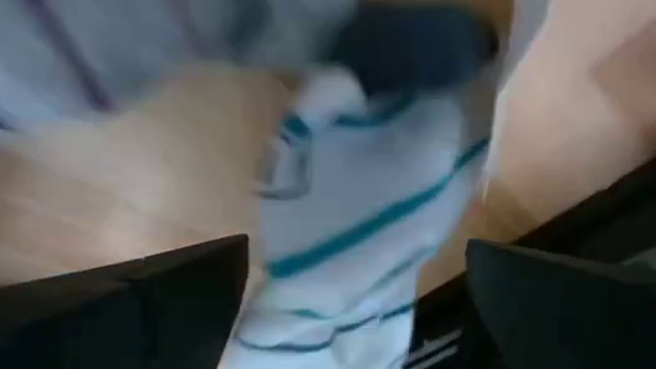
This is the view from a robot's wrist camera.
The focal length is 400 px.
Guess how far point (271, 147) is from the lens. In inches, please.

Approx. 4.2 inches.

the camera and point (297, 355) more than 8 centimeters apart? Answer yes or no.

Yes.

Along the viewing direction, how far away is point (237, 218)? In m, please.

Approx. 0.130 meters.

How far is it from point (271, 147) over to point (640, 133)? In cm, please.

Approx. 12.6 centimeters.

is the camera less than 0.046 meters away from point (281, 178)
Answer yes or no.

No.

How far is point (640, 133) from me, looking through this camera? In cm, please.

Approx. 13.9 centimeters.

